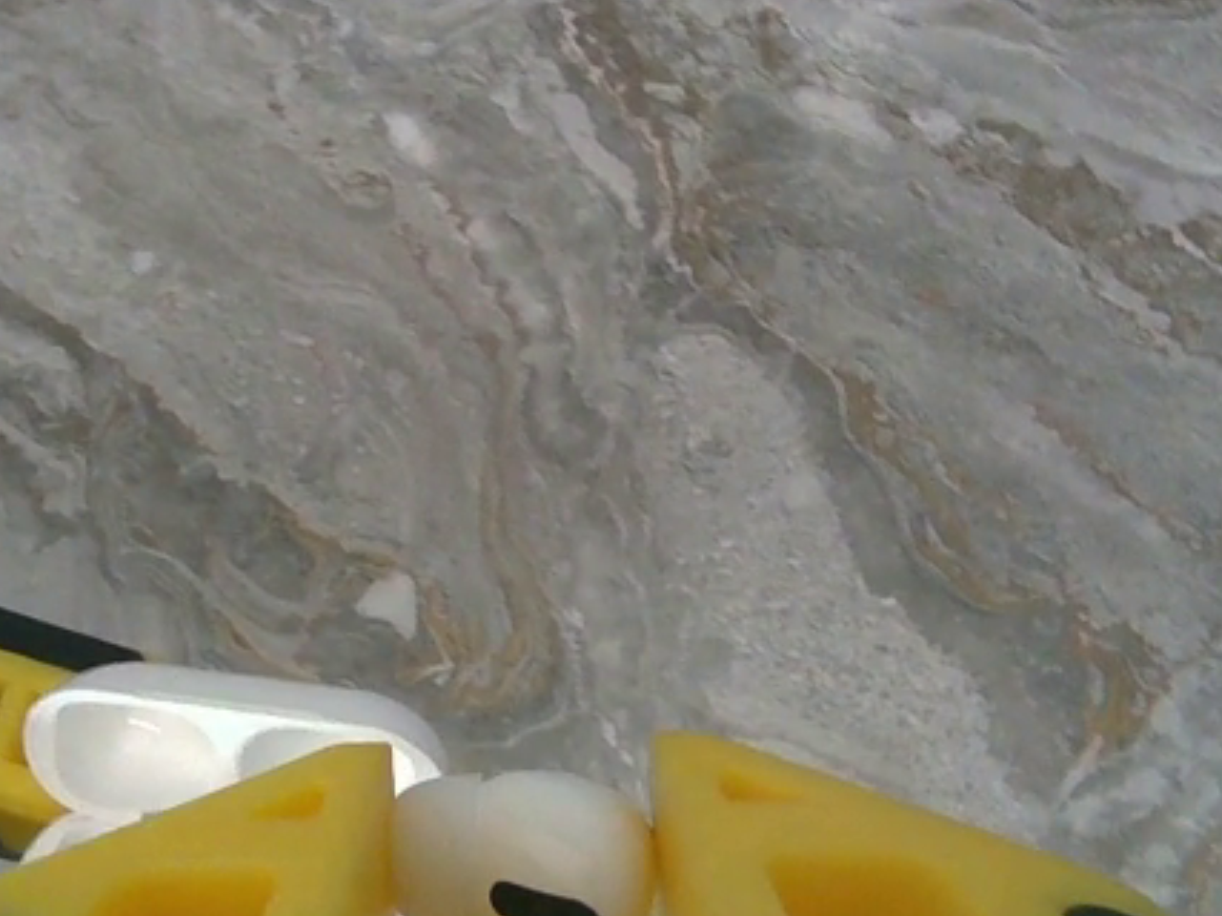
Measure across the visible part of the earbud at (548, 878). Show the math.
True span ~ 2.0 cm
Opposite edges: (396, 878), (653, 878)
Apparent span = 653 - 396 = 257 px
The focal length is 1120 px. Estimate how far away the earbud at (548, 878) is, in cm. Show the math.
Depth = focal length * true span / apparent span = 1120 * 2.0 / 257 = 8.7 cm
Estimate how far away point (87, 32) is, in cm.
50.5
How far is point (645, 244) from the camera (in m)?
0.377
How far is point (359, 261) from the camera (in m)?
0.405
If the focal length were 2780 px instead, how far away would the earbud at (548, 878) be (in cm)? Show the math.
Depth = focal length * true span / apparent span = 2780 * 2.0 / 257 = 21.6 cm
